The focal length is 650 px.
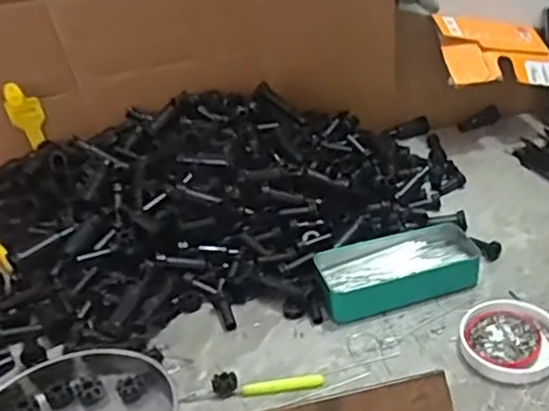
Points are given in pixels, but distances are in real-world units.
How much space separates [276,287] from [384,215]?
149 mm

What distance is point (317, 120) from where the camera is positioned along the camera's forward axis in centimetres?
83.5

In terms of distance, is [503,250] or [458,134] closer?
[503,250]

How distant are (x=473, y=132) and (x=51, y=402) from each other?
650 mm

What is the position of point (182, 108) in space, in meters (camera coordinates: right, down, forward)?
(-0.097, -0.109, 0.794)

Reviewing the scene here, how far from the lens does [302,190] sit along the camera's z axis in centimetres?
72.8

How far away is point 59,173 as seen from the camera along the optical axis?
763 millimetres

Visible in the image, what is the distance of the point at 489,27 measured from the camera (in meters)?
0.876

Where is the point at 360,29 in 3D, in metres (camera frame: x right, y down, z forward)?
(0.111, -0.221, 0.826)

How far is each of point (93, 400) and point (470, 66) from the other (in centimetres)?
57.5

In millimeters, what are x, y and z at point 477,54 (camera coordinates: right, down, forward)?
(263, -198, 821)

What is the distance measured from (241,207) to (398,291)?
0.648ft

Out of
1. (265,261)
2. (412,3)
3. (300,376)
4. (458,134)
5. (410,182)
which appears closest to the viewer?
(300,376)

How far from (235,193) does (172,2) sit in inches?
9.25

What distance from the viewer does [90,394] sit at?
0.545m

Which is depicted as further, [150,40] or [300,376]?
[150,40]

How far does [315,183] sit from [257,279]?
14.6cm

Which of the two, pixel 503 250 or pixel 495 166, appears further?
pixel 495 166

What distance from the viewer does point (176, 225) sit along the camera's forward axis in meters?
0.674

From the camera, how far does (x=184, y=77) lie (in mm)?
839

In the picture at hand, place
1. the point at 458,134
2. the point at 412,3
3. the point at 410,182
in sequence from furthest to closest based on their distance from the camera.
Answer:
the point at 458,134, the point at 412,3, the point at 410,182

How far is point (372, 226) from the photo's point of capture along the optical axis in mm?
677

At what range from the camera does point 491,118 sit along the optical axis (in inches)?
37.81
